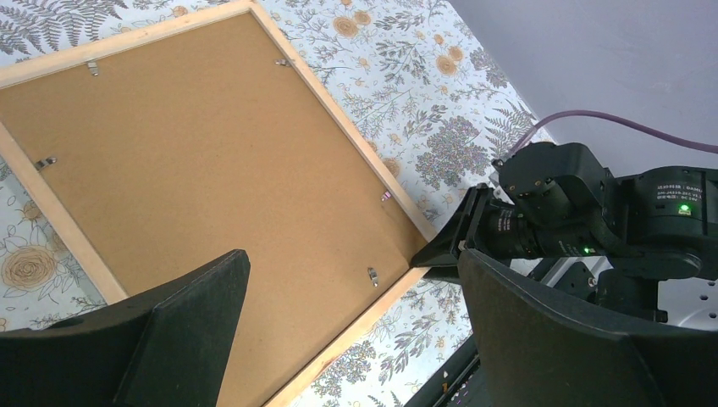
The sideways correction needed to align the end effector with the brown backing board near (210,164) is 171 mm left.
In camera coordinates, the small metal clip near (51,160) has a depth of 361 mm.
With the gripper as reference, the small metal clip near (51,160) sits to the left.
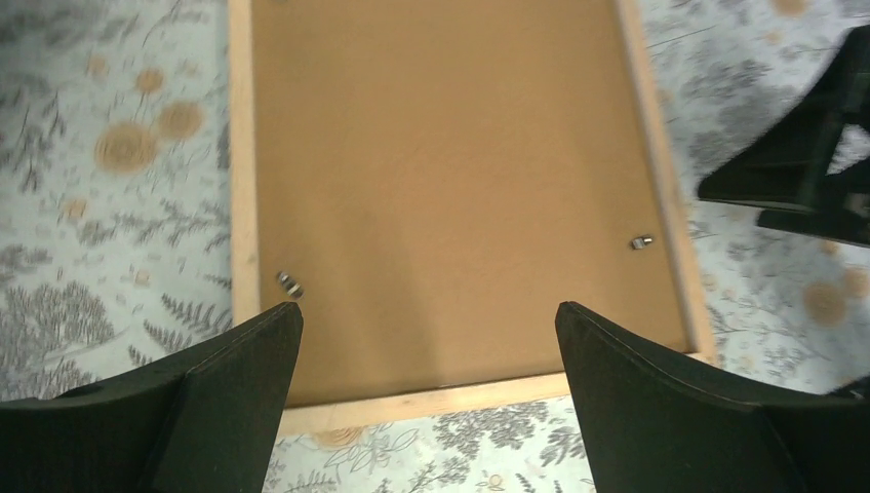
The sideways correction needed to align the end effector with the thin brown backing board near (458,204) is 18 mm right.
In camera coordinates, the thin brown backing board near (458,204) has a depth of 335 mm.
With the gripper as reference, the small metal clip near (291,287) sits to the left.
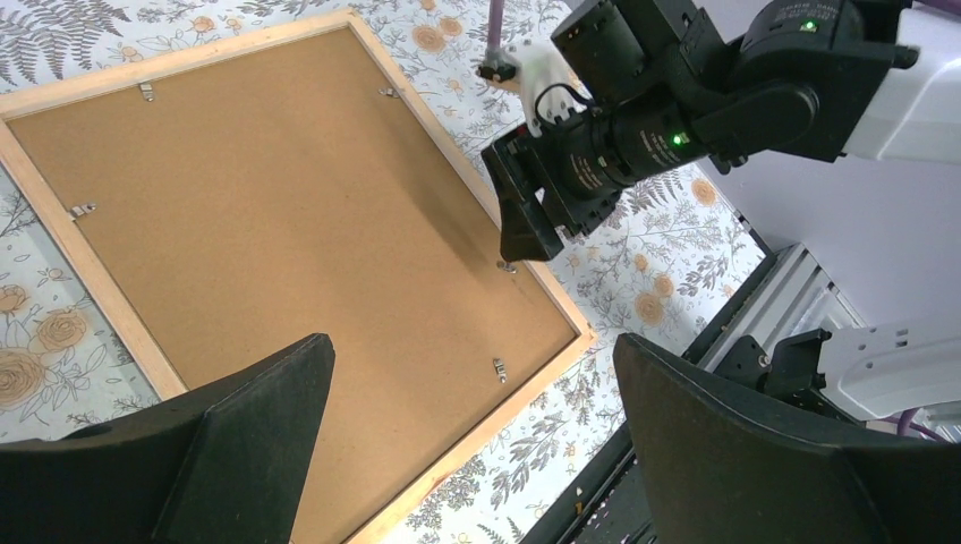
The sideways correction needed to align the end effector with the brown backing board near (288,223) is 170 mm left.
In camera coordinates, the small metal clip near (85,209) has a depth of 373 mm.
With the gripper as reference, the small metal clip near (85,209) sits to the left.
